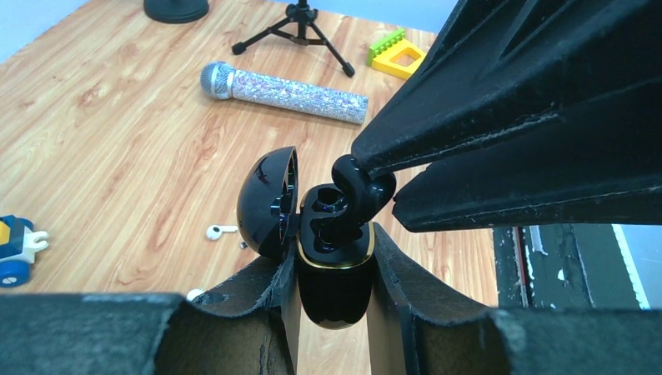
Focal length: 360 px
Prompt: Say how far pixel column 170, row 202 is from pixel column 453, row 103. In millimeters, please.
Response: 397 mm

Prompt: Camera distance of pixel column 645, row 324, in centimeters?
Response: 3 cm

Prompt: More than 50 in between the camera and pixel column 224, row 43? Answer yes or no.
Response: No

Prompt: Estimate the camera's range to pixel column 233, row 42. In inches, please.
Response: 24 in

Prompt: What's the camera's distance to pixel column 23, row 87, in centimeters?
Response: 50 cm

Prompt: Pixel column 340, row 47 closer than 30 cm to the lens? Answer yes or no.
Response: No

